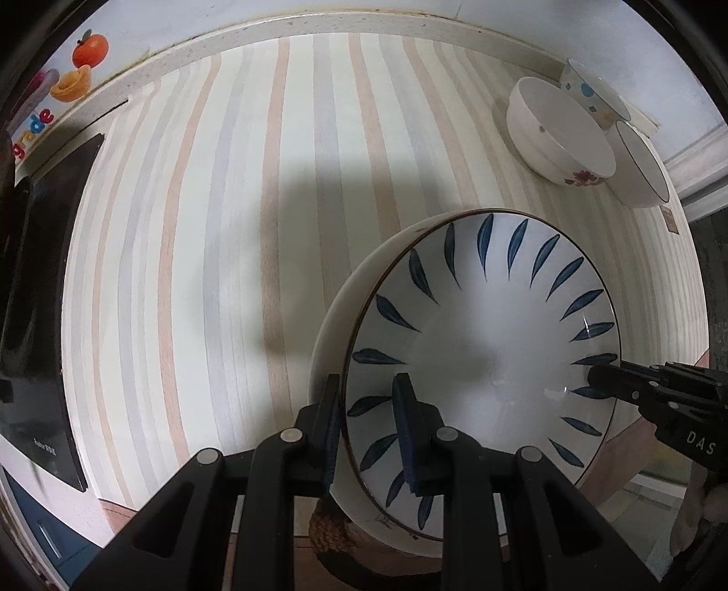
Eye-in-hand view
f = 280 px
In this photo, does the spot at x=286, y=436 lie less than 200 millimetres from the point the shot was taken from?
Yes.

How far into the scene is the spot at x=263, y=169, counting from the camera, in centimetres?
17.3 centimetres.

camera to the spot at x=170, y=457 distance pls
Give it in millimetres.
137 millimetres.

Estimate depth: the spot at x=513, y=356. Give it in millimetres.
142 millimetres.

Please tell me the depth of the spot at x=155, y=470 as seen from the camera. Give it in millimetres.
134 millimetres.

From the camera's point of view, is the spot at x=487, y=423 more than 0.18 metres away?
No.

